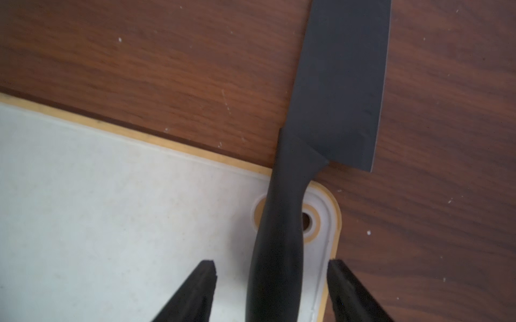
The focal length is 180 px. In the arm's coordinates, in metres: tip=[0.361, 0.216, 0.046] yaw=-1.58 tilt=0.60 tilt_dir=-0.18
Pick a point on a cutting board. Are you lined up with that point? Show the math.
Cutting board: at (122, 205)
Where the gripper would land, going straight down: (261, 255)
Gap right in the image ≈ -0.085 m
Gap up in the image ≈ 0.026 m
Image right, in the arm's axes = (cos(yaw), sin(yaw)) = (cos(-1.58), sin(-1.58)) = (-0.009, -1.000)
Image up, in the arm's axes = (-sin(yaw), cos(yaw)) = (1.000, -0.009)
Move = gap right × image right + gap up × image up = -0.085 × (-0.009, -1.000) + 0.026 × (1.000, -0.009) = (0.027, 0.085) m
New position = tip + move = (0.361, 0.216) + (0.027, 0.085) = (0.388, 0.301) m
Length of the move = √(0.027² + 0.085²) = 0.089 m
Lined up (within 0.02 m)? 0.089 ≥ 0.02, so no
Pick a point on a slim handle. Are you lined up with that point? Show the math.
Slim handle: at (276, 262)
Where the gripper would land, going straight down: (261, 255)
Gap right in the image ≈ 0.009 m
Gap up in the image ≈ -0.003 m
Image right, in the arm's axes = (cos(yaw), sin(yaw)) = (cos(-1.58), sin(-1.58)) = (-0.009, -1.000)
Image up, in the arm's axes = (-sin(yaw), cos(yaw)) = (1.000, -0.009)
Move = gap right × image right + gap up × image up = 0.009 × (-0.009, -1.000) + (-0.003) × (1.000, -0.009) = (-0.003, -0.009) m
New position = tip + move = (0.361, 0.216) + (-0.003, -0.009) = (0.358, 0.207) m
Length of the move = √((-0.003)² + (-0.009)²) = 0.009 m
Lined up (within 0.02 m)? 0.009 < 0.02, so yes
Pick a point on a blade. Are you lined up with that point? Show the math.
Blade: at (337, 93)
Where the gripper would land, going straight down: (261, 255)
Gap right in the image ≈ 0.057 m
Gap up in the image ≈ 0.103 m
Image right, in the arm's axes = (cos(yaw), sin(yaw)) = (cos(-1.58), sin(-1.58)) = (-0.009, -1.000)
Image up, in the arm's axes = (-sin(yaw), cos(yaw)) = (1.000, -0.009)
Move = gap right × image right + gap up × image up = 0.057 × (-0.009, -1.000) + 0.103 × (1.000, -0.009) = (0.102, -0.058) m
New position = tip + move = (0.361, 0.216) + (0.102, -0.058) = (0.463, 0.158) m
Length of the move = √(0.102² + (-0.058)²) = 0.117 m
Lined up (within 0.02 m)? 0.117 ≥ 0.02, so no
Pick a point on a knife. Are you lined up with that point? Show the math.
Knife: at (328, 130)
Where the gripper would land, going straight down: (261, 255)
Gap right in the image ≈ 0.049 m
Gap up in the image ≈ 0.076 m
Image right, in the arm's axes = (cos(yaw), sin(yaw)) = (cos(-1.58), sin(-1.58)) = (-0.009, -1.000)
Image up, in the arm's axes = (-sin(yaw), cos(yaw)) = (1.000, -0.009)
Move = gap right × image right + gap up × image up = 0.049 × (-0.009, -1.000) + 0.076 × (1.000, -0.009) = (0.076, -0.050) m
New position = tip + move = (0.361, 0.216) + (0.076, -0.050) = (0.437, 0.166) m
Length of the move = √(0.076² + (-0.050)²) = 0.091 m
Lined up (within 0.02 m)? 0.091 ≥ 0.02, so no
